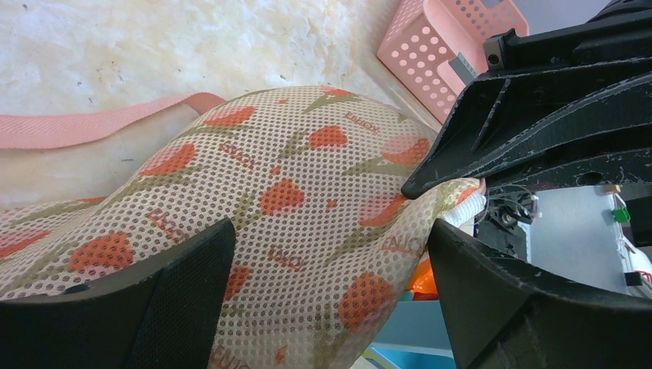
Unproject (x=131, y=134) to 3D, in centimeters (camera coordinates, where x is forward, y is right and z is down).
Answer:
(21.8, -13.2, -3.3)

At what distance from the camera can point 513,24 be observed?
0.583 metres

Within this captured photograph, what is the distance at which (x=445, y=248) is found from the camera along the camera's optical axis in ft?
0.411

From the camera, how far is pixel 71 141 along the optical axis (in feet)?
0.644

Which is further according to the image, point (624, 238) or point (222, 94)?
point (624, 238)

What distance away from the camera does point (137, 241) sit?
133 millimetres

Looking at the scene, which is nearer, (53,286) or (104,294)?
(104,294)

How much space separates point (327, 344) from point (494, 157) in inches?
4.21

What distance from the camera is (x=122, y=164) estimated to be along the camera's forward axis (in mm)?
209

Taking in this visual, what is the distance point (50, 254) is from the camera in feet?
0.424

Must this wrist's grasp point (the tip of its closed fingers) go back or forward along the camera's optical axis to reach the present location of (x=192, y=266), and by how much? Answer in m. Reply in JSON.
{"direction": "back", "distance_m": 0.046}

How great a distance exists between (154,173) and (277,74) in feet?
0.605

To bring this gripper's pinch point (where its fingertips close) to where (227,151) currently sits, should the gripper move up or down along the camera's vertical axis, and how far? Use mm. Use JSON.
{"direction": "up", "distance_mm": 36}

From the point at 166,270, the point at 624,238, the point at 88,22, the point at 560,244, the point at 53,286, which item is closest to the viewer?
the point at 166,270

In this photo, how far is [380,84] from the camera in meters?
0.403

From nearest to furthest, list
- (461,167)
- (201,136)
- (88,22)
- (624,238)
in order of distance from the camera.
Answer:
(461,167), (201,136), (88,22), (624,238)

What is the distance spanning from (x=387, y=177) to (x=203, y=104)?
0.535ft

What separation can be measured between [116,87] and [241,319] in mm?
184

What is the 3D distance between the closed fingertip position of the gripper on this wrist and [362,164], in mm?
44

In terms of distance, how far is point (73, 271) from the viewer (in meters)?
0.124

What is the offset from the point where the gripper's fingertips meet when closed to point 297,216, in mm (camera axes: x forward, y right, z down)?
(10, -16, -4)

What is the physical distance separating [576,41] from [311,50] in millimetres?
247

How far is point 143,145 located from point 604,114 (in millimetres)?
251

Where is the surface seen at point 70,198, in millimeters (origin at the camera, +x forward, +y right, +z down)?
(188, -149, 8)

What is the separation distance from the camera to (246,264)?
14.4 cm

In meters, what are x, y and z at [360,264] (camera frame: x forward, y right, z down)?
(0.132, 0.012, 0.032)
